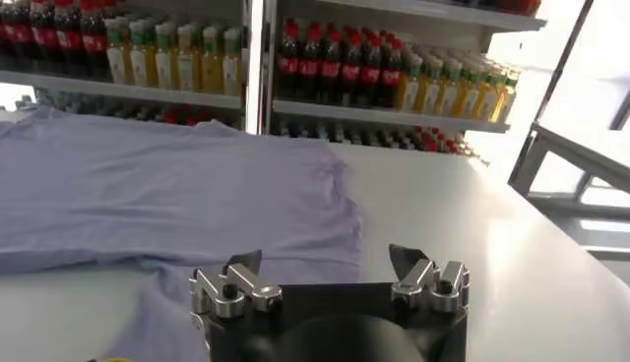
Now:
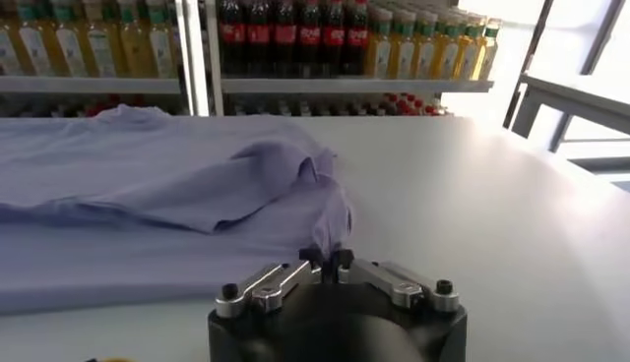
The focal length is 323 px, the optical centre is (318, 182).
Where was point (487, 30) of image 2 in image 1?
[508, 80]
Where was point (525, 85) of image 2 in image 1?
[535, 132]
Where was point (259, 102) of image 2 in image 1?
[300, 120]
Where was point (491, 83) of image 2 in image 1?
[508, 126]
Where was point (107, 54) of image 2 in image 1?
[189, 73]
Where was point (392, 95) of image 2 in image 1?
[418, 127]
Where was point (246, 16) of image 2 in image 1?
[300, 52]
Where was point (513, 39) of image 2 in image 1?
[542, 85]
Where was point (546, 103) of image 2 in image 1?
[552, 151]
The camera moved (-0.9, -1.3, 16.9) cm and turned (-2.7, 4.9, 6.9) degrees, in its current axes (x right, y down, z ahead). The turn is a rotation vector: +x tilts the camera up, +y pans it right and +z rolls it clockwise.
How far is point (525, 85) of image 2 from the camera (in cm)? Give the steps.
In image 1: (535, 132)
Lens distortion: small
With the camera's turn undone = (535, 132) rotated by (2.7, -4.9, -6.9) degrees = (491, 96)
Shift in x = 491 − 525 = -34 px
Pixels from centre = 491 − 318 = 173 px
Depth = (focal length × move right − pixels from centre × move ahead) / shift = (323 × (-0.9) − 173 × 16.9) / (-34) = (-290.7 − 2923.7) / (-34) = -3214.4 / (-34) = 94.5 cm
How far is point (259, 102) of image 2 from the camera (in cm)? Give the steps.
In image 1: (300, 120)
Lens distortion: small
With the camera's turn undone = (300, 120) rotated by (2.7, -4.9, -6.9) degrees = (263, 108)
Shift in y = 108 − 102 = 6 px, too small to triangulate
Depth ≈ 121.4 cm
